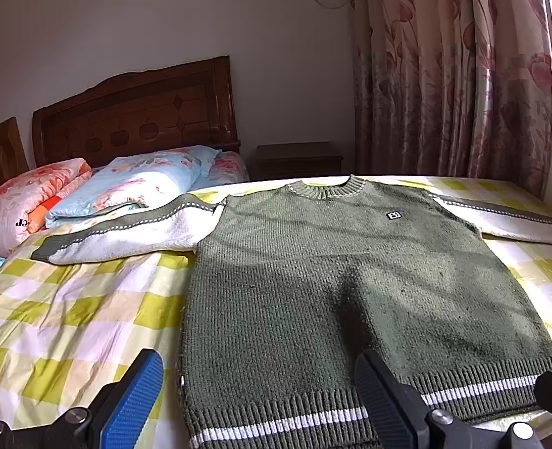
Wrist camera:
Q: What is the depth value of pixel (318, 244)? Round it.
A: I'd say 43cm.
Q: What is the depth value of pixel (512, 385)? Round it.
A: I'd say 18cm.
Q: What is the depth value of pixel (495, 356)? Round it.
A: I'd say 21cm.
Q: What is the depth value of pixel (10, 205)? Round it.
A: I'd say 95cm.
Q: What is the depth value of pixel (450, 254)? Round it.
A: I'd say 36cm.
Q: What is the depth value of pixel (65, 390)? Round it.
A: I'd say 22cm.
